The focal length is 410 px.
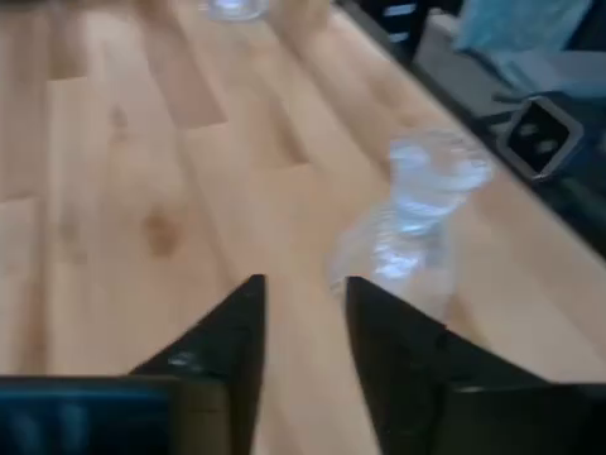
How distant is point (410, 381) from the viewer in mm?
70

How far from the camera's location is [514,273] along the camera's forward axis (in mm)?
257

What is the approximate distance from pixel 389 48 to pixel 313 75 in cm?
10.1

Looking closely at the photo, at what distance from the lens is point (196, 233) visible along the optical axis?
0.251 m

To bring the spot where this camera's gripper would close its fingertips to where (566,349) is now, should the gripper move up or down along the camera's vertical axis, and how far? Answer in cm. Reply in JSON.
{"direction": "down", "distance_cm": 4.5}

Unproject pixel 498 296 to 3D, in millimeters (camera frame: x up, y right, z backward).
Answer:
(-40, 112, -245)

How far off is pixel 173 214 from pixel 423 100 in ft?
0.808

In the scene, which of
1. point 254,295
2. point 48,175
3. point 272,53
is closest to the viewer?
point 254,295

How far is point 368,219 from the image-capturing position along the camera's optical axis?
0.895 feet

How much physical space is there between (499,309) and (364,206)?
101 millimetres

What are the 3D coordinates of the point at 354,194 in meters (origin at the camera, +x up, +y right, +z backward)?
(0.023, 0.035, -0.288)

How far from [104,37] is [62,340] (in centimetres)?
33.2

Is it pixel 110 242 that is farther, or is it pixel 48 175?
pixel 48 175

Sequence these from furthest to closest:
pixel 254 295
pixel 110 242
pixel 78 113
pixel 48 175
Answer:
pixel 78 113
pixel 48 175
pixel 110 242
pixel 254 295

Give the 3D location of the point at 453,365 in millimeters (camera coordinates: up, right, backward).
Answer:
(-21, 23, -63)

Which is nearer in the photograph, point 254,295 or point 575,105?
point 254,295

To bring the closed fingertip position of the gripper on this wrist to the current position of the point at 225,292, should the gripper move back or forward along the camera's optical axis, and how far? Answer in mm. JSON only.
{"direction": "forward", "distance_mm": 117}

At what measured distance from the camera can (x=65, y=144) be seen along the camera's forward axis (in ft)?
0.955

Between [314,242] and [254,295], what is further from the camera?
[314,242]

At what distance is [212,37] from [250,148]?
185 mm

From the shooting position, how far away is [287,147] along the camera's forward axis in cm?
31.3

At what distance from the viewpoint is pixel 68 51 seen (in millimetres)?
378

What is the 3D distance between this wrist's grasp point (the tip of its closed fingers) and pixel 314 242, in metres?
0.147

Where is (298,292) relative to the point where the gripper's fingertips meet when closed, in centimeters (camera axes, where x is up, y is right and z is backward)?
(-1.7, -0.4, -12.2)

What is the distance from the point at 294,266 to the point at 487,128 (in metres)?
0.210

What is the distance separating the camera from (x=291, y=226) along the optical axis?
0.262 meters

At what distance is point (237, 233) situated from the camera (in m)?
0.254
